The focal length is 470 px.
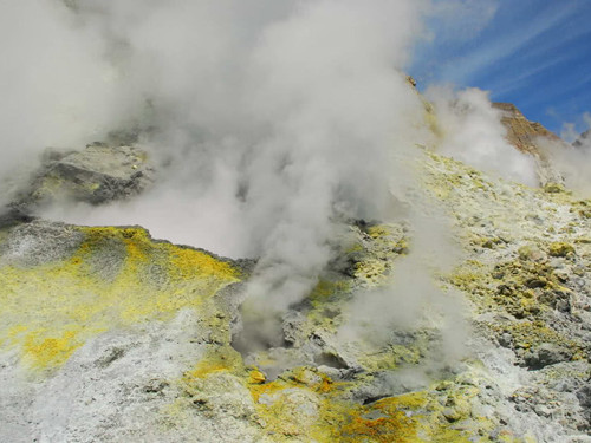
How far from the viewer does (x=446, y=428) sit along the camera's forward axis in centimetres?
718

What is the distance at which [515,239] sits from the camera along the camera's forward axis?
1264 cm

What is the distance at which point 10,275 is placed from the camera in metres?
11.4

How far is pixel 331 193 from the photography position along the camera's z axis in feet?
48.2

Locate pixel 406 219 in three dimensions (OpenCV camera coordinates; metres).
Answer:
(3.31, -0.07, 13.96)

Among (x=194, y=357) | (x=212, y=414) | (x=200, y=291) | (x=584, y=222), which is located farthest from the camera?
(x=584, y=222)

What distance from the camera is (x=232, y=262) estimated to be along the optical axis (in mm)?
12437

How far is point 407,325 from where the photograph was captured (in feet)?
32.3

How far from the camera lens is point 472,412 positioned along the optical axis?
7.35 metres

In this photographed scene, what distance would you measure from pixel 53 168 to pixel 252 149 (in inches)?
254

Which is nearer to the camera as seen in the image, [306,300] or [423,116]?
[306,300]

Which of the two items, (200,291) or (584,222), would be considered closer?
(200,291)

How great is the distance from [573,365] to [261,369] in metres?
5.76

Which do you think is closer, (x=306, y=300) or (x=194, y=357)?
(x=194, y=357)

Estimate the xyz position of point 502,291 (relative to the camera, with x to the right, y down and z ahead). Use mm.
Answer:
(4645, 1561, 10391)

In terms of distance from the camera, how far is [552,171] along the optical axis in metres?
28.6

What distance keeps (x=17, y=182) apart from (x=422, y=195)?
40.9 ft

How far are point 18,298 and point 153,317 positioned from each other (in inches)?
126

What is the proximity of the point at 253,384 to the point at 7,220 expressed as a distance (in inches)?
358

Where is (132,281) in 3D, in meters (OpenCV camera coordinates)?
(-3.87, 1.44, 11.35)

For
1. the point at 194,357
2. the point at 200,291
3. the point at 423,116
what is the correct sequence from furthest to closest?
the point at 423,116
the point at 200,291
the point at 194,357

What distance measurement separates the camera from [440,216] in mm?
13856

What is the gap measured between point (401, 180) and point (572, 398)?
897 cm
